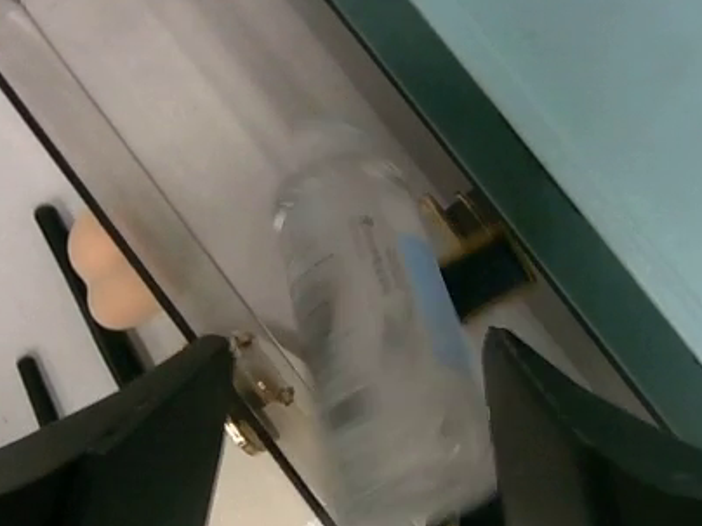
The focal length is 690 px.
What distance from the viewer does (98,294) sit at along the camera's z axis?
0.30 meters

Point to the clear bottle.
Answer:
(377,358)

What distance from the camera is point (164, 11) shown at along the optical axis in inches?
13.21

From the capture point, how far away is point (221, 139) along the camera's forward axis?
0.33 metres

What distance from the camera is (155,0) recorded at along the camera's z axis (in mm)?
336

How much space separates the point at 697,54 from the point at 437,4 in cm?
6.3

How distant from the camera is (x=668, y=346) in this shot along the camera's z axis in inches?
8.82

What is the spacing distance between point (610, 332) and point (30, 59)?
0.968 feet

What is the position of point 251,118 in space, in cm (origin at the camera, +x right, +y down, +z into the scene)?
(-4.7, -6.9, 32.9)

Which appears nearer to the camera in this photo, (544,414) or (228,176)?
(544,414)

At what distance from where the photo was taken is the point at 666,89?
0.519ft

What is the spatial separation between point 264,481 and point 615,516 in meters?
0.25

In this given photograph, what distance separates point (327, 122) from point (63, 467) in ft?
0.87

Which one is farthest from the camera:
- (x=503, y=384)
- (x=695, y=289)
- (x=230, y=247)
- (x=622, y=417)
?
(x=230, y=247)

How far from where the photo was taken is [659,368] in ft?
0.74

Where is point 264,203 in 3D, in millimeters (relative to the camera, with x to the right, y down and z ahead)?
(-40, -28, 326)

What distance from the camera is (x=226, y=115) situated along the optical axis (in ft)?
1.08

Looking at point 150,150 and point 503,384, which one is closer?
point 503,384
